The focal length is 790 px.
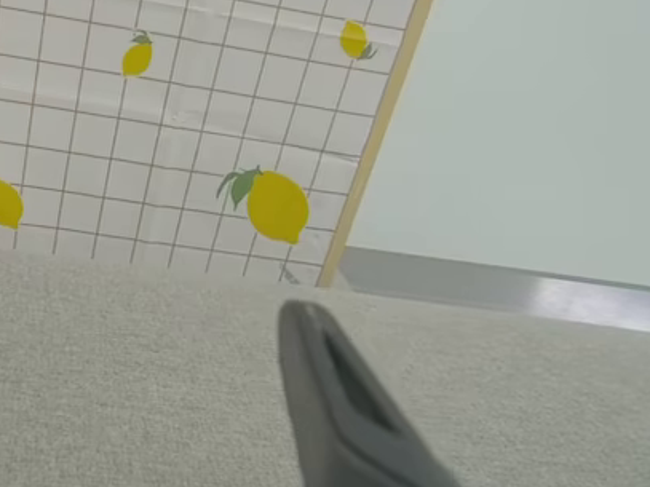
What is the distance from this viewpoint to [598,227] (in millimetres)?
1345

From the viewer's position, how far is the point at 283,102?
0.917 m

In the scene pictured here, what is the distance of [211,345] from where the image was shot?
367 mm

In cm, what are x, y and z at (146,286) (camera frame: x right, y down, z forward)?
(-9.5, 2.2, 41.2)

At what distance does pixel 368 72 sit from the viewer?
3.054 ft

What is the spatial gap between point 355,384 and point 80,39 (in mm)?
798

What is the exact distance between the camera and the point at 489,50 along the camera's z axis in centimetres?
113.8

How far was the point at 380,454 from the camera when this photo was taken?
8.4 centimetres

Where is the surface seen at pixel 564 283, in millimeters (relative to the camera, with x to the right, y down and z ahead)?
(361, 63, 1390)

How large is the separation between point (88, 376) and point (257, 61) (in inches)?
24.71

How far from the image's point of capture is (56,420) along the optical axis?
0.278 meters

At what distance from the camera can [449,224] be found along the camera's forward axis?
49.73 inches

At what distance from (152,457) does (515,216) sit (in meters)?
1.067

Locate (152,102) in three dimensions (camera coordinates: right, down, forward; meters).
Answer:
(-0.191, -0.161, 0.868)

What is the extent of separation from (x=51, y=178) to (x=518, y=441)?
65.8cm

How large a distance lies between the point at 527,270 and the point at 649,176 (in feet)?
0.693

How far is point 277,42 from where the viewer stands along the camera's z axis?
0.882 metres

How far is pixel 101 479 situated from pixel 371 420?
0.197 metres
